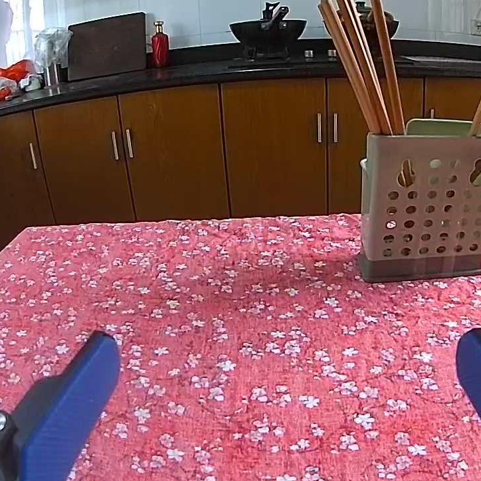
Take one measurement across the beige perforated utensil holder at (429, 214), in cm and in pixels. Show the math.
True size ≈ 15.4 cm
Edges: (433, 277), (436, 119)
Size in pixels = √((436 − 433)² + (277 − 119)²) = 158 px
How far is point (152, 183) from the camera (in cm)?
148.6
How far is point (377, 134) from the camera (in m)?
0.32
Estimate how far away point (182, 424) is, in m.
0.23
